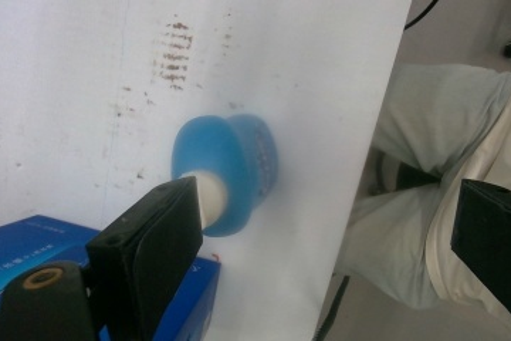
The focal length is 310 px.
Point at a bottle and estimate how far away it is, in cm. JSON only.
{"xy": [224, 148], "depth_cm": 19.8}
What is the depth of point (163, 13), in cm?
33.7
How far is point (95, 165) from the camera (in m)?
0.373
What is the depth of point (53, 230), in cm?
36.0
